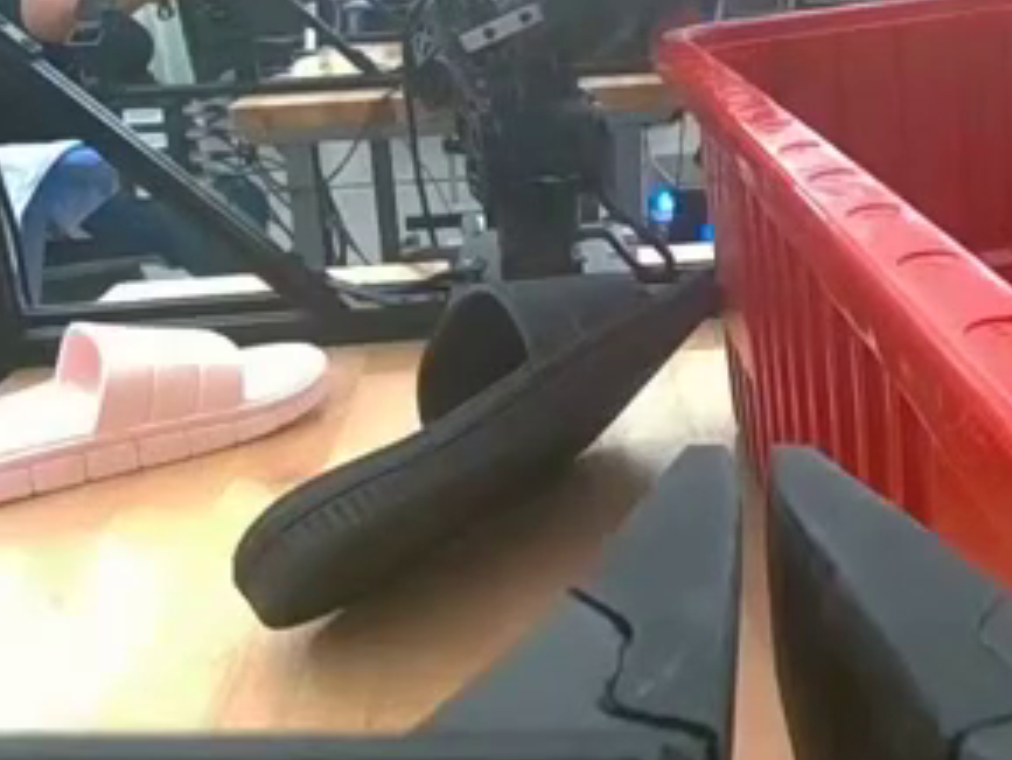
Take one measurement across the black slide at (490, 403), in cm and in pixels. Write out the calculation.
Physical size ≈ 21.1 cm
Edge pixels: (271, 623), (617, 276)
Size in the image = √((617 - 271)² + (623 - 276)²) = 490 px
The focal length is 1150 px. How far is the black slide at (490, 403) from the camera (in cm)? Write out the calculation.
Depth = focal length × physical size / size in the image = 1150 × 21.1 / 490 = 49.5 cm
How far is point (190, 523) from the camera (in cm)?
54.1
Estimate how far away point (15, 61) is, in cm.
71.0
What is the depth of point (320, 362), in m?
0.677
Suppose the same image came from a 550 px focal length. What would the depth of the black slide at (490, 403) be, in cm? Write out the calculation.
Depth = focal length × physical size / size in the image = 550 × 21.1 / 490 = 23.7 cm
